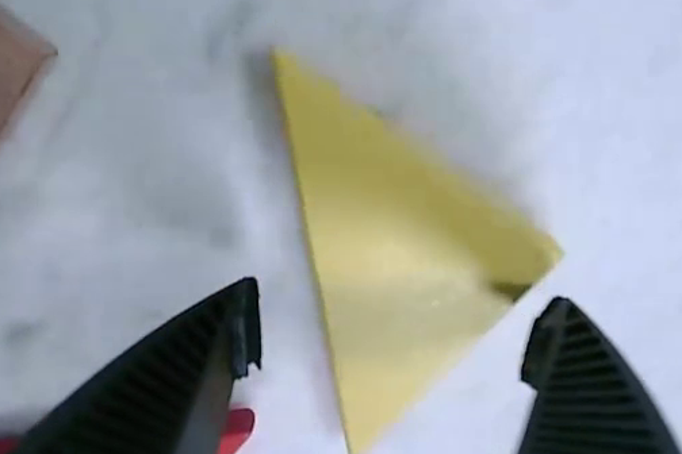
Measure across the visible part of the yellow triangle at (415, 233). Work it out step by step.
Actual size ≈ 4.5 cm
Edges: (309, 255), (521, 212)
Size in pixels = √((521 − 309)² + (255 − 212)²) = 216 px
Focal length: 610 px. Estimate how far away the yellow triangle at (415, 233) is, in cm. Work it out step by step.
Distance from the camera = focal length × actual size ÷ size in pixels = 610 × 4.5 ÷ 216 = 12.7 cm
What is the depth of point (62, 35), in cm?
11.4
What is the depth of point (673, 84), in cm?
11.5
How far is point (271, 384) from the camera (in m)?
0.149
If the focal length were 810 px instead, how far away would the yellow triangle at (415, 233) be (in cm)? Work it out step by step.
Distance from the camera = focal length × actual size ÷ size in pixels = 810 × 4.5 ÷ 216 = 16.9 cm
